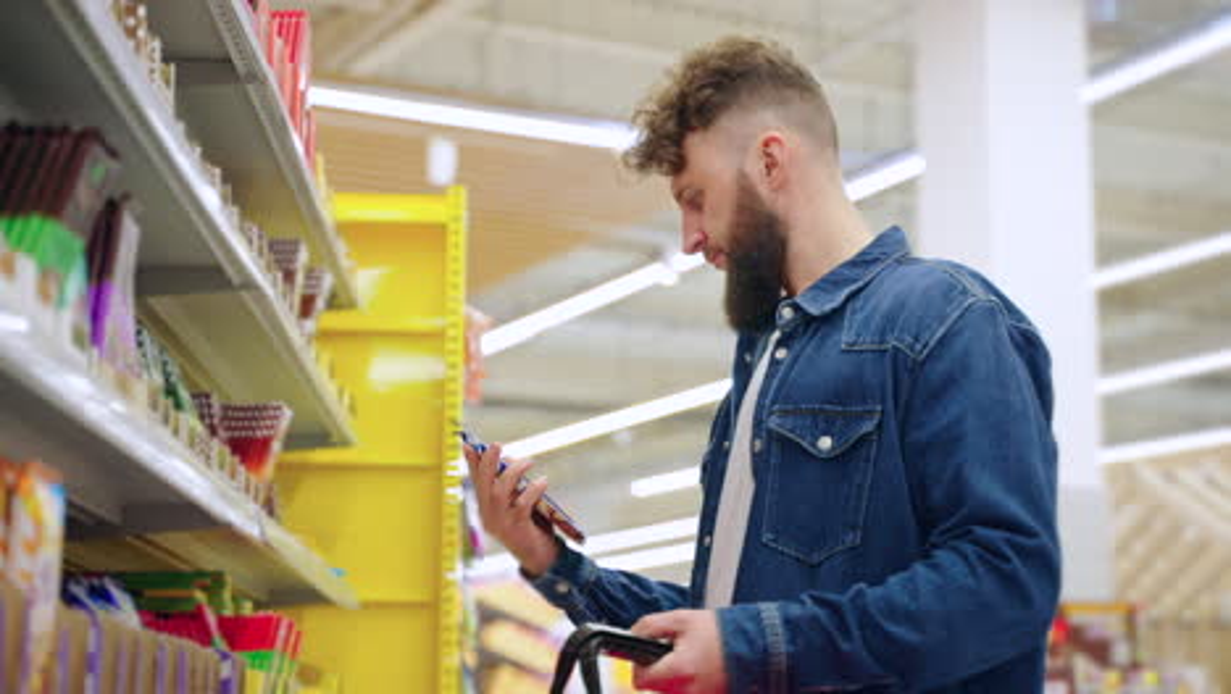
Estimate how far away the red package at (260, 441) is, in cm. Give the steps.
Opposite edges: (261, 402), (261, 480)
Physical span ≈ 15.6 cm
Apparent span = 480 - 402 = 78 px
Focal length ≈ 1680 px
Distance = focal length * physical span / apparent span = 1680 * 15.6 / 78 = 336.0 cm
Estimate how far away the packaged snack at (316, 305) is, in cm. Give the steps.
Opposite edges: (321, 268), (306, 336)
Physical span ≈ 16.2 cm
Apparent span = sqrt((321 - 306)^2 + (336 - 268)^2) = 70 px
Distance = focal length * physical span / apparent span = 1680 * 16.2 / 70 = 388.8 cm
